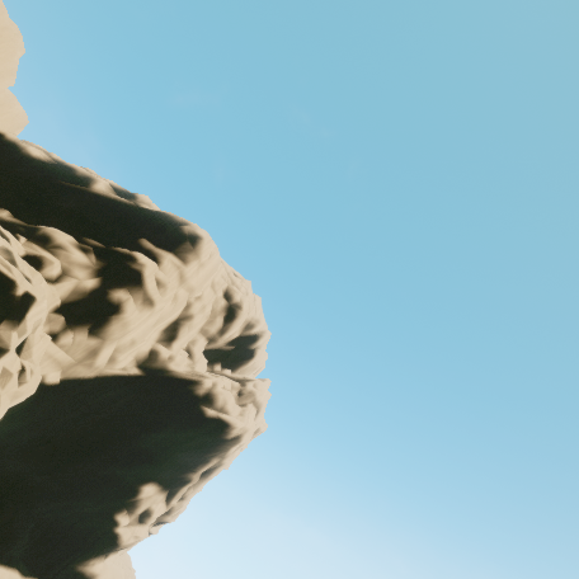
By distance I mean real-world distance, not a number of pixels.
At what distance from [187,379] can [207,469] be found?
1144cm

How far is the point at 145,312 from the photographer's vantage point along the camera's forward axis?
25.6 m

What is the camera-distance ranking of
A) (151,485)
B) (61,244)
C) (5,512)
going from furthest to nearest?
1. (151,485)
2. (5,512)
3. (61,244)

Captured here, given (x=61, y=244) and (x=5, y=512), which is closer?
(x=61, y=244)

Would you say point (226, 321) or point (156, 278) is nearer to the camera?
point (156, 278)

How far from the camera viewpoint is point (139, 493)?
101ft

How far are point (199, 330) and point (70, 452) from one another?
503 inches

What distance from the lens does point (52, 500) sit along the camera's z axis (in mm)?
28149

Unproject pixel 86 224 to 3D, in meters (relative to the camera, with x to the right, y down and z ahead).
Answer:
(-12.97, -3.97, 25.21)

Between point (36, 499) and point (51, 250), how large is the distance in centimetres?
1949

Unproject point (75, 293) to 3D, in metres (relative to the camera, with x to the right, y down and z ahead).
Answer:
(-12.27, 0.33, 22.25)

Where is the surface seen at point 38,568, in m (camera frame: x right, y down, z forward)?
(-19.42, 21.22, 28.22)

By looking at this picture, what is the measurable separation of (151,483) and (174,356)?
1118 cm

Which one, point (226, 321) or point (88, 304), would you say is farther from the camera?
point (226, 321)

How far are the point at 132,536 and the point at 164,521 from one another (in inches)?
187

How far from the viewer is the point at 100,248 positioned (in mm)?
24124

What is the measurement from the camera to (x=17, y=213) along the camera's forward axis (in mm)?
22908

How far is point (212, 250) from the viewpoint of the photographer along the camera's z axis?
3169 centimetres

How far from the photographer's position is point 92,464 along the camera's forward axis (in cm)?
2830

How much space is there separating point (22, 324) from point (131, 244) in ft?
35.4

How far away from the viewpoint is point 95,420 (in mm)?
27804

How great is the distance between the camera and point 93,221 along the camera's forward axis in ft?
85.1

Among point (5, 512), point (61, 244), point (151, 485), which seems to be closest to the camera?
point (61, 244)
